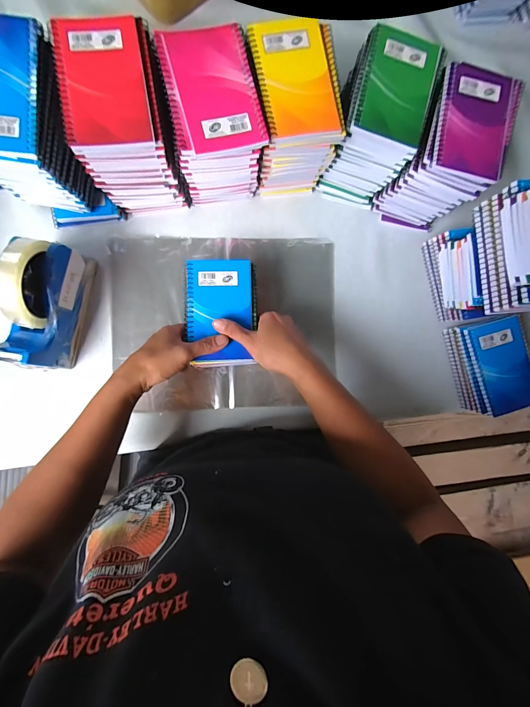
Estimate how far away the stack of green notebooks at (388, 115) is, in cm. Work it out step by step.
Opposite edges: (403, 30), (355, 206)
Physical size ≈ 24.8 cm
Size in pixels = √((403 − 355)² + (206 − 30)²) = 182 px
Focal length ≈ 300 px
Depth = focal length × physical size / size in pixels = 300 × 24.8 / 182 = 40.9 cm
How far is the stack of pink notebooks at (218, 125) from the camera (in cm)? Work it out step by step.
Opposite edges: (199, 29), (234, 199)
Physical size ≈ 22.1 cm
Size in pixels = √((234 − 199)² + (199 − 29)²) = 174 px
Depth = focal length × physical size / size in pixels = 300 × 22.1 / 174 = 38.1 cm
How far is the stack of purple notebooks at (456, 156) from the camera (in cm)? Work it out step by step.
Opposite edges: (499, 74), (413, 228)
Physical size ≈ 24.6 cm
Size in pixels = √((499 − 413)² + (228 − 74)²) = 176 px
Depth = focal length × physical size / size in pixels = 300 × 24.6 / 176 = 41.9 cm
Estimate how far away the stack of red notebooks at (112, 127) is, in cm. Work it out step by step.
Opposite edges: (94, 17), (139, 213)
Physical size ≈ 24.4 cm
Size in pixels = √((139 − 94)² + (213 − 17)²) = 201 px
Depth = focal length × physical size / size in pixels = 300 × 24.4 / 201 = 36.4 cm
